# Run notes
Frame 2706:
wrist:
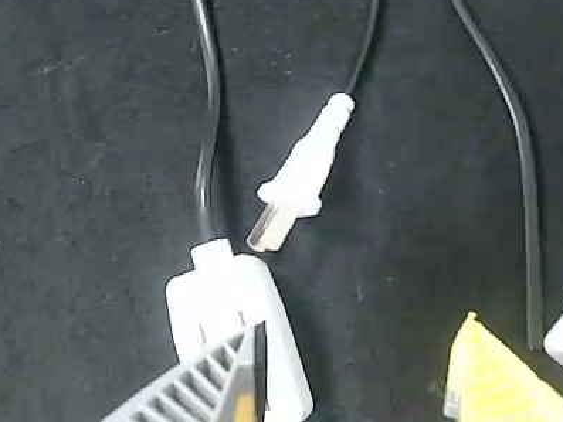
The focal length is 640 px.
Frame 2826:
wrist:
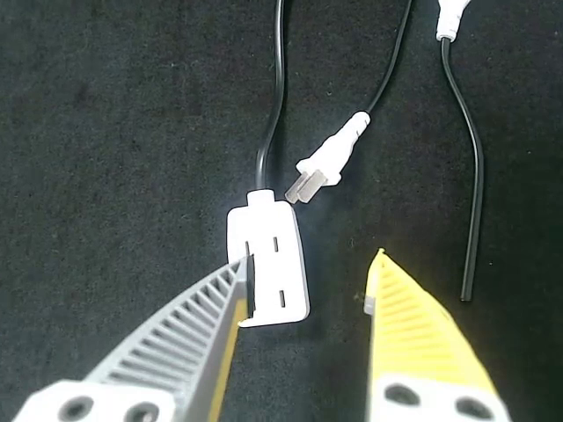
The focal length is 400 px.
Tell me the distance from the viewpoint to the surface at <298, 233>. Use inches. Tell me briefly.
Roughly 6.5 inches.
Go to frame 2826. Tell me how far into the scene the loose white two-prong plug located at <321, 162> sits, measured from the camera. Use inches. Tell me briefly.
Somewhere near 6.8 inches.
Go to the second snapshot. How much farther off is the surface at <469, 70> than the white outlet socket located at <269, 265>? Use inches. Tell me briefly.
by 1.4 inches
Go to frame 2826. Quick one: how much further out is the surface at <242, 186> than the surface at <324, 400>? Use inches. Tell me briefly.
1.1 inches more distance.
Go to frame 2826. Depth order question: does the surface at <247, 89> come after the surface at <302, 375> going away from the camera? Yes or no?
Yes.
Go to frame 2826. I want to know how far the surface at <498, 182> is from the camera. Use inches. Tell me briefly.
7.0 inches.
